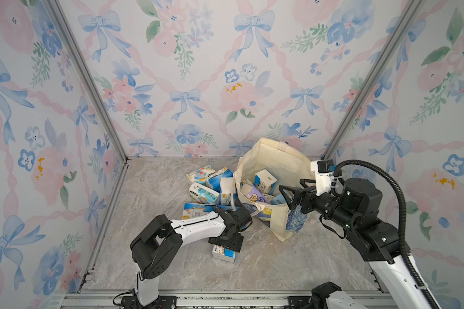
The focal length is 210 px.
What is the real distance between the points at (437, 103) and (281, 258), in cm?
72.9
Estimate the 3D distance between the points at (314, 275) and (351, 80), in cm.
84.8
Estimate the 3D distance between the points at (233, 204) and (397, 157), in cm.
64.1
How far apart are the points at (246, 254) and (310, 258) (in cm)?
26.6
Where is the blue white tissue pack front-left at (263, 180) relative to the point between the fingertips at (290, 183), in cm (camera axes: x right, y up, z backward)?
-0.5, 1.0, -33.1
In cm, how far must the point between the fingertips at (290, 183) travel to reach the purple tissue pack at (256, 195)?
19.3
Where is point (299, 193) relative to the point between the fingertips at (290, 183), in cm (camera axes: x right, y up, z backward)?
-1.5, -2.4, 10.3
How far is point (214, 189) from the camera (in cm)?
100.7
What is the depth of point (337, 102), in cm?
100.7
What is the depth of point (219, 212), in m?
0.65
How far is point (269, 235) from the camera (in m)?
0.94
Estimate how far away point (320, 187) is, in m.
0.55
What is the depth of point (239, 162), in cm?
86.9
